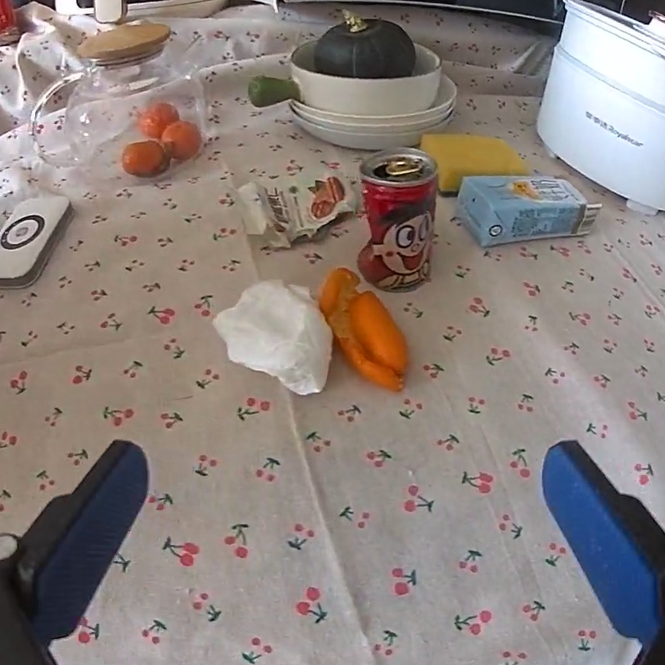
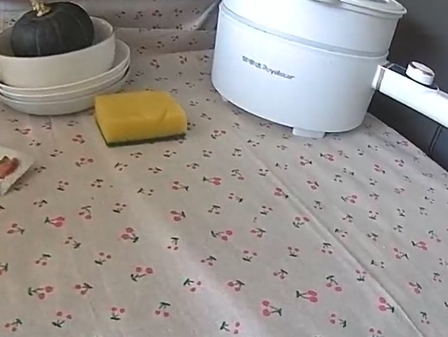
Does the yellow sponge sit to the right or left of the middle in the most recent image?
left

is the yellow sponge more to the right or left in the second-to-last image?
right

